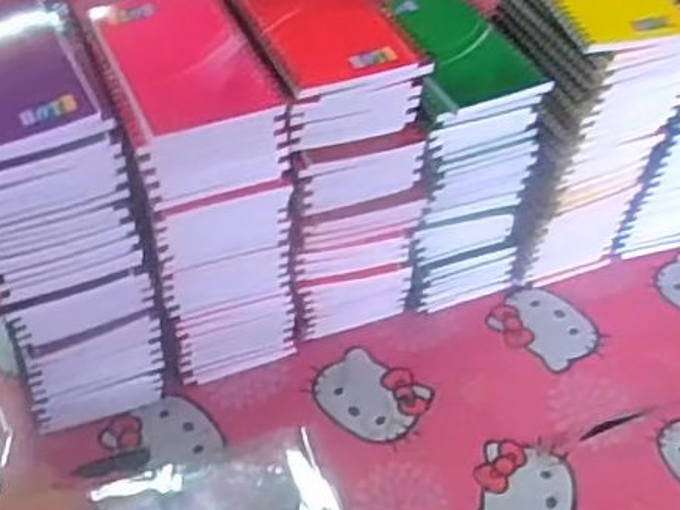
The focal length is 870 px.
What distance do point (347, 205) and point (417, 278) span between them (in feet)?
0.45

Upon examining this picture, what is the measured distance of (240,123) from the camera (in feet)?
1.63

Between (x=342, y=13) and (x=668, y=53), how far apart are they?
229 millimetres

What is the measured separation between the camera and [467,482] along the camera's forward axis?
0.65 meters

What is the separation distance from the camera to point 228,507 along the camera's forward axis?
62.0 centimetres

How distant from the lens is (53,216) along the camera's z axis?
19.68 inches

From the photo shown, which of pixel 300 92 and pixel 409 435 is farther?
pixel 409 435

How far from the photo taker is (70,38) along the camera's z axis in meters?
0.51

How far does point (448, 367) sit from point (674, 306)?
22.2 cm

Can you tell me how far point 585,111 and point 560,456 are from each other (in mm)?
256

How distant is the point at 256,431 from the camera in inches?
25.85

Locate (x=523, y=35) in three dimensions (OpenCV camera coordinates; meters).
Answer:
(0.136, -0.164, 0.648)

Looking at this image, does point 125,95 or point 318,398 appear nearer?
point 125,95

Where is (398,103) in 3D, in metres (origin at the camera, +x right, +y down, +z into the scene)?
(0.038, -0.098, 0.562)

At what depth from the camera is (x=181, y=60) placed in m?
0.53

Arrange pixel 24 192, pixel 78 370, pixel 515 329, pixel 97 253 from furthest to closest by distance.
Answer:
pixel 515 329 → pixel 78 370 → pixel 97 253 → pixel 24 192

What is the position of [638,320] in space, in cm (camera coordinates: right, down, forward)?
(25.4, 5.5, 76.0)

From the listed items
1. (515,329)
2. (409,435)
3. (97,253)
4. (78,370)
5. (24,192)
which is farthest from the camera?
(515,329)

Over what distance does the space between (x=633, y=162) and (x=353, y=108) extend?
28.1 cm

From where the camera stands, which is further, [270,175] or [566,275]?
[566,275]

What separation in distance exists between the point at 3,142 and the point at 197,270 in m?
0.17

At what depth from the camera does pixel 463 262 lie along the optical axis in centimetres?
72.9

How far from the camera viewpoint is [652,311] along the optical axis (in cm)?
77.1
